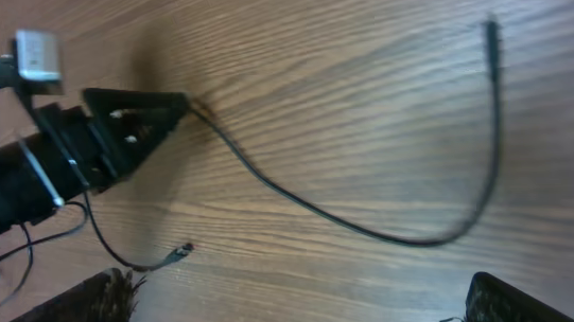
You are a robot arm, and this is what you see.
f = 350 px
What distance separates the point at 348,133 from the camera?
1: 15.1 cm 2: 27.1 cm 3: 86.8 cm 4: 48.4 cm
2
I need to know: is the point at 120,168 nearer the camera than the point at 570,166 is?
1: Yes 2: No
2
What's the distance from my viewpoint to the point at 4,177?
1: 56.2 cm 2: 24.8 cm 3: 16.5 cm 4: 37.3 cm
2
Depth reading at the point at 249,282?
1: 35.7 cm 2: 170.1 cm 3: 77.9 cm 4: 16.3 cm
1
